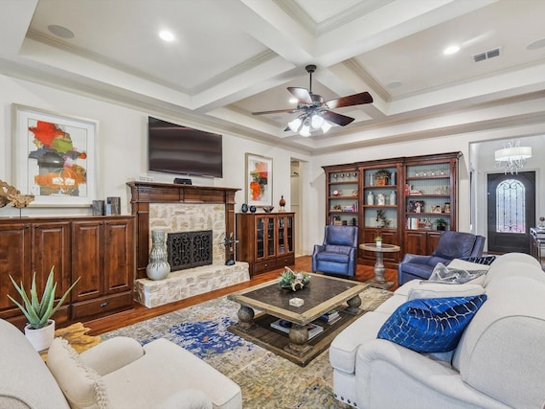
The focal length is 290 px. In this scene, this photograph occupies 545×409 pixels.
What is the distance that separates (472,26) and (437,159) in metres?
3.06

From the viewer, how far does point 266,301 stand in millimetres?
2802

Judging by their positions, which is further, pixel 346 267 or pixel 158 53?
pixel 346 267

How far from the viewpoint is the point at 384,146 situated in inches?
258

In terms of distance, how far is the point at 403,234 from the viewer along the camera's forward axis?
5942 millimetres

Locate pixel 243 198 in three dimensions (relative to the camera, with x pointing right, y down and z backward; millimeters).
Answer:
(-585, -115, -5819)

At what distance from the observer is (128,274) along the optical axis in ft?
11.8

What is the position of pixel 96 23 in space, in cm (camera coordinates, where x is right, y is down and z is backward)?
(-174, -178, -280)

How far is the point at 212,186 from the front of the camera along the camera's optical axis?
5055 millimetres

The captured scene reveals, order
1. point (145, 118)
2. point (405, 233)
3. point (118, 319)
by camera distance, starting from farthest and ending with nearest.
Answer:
point (405, 233) > point (145, 118) > point (118, 319)

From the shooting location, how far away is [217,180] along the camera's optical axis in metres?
5.30

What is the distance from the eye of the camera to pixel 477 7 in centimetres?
233

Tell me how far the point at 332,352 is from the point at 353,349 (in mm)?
130

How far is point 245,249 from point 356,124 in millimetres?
3281

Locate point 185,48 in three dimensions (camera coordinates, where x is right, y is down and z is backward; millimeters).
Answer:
(-999, -1782, -3286)

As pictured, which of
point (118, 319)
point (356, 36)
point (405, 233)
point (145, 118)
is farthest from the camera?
point (405, 233)

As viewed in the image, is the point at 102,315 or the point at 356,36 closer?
the point at 356,36

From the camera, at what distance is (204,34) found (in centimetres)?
303

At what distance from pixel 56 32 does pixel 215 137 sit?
2585 millimetres

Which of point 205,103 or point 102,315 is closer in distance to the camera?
point 102,315

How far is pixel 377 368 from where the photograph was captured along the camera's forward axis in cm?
163

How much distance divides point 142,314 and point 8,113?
2679 millimetres

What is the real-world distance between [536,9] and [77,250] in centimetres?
512
